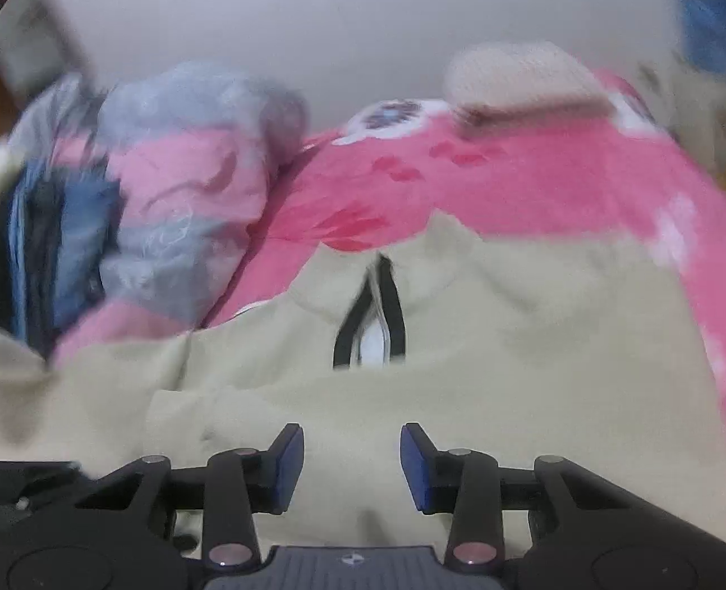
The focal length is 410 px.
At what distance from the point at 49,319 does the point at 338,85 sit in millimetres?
1342

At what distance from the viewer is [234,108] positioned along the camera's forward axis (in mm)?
576

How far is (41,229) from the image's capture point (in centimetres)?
40.0

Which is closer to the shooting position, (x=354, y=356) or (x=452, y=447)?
(x=452, y=447)

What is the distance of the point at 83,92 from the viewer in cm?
58.2

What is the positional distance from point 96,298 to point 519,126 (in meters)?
0.589

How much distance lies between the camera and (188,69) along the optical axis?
616 mm

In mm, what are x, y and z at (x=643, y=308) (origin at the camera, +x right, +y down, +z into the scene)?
(182, 4, 228)

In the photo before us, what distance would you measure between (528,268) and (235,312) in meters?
0.306

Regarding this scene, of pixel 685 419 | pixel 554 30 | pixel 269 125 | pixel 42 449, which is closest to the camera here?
pixel 685 419

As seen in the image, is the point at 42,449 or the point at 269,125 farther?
the point at 269,125

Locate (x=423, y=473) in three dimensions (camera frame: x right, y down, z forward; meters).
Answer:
(0.015, 0.045, 0.098)

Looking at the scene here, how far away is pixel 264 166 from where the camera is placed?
59.4 cm

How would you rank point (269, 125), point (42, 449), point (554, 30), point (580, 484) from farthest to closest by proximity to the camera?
1. point (554, 30)
2. point (269, 125)
3. point (42, 449)
4. point (580, 484)

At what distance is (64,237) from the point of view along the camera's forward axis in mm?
424

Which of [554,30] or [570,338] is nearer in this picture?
[570,338]

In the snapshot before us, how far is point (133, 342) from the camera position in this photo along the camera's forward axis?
1.252 ft

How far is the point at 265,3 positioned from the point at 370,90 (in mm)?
524

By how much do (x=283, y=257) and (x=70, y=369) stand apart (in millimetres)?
282

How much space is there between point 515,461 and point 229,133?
0.561 meters

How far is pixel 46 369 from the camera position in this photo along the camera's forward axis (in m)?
0.356

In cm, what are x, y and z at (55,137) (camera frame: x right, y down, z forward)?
(-50.8, -27.9, 52.9)

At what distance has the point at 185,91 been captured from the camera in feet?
1.907
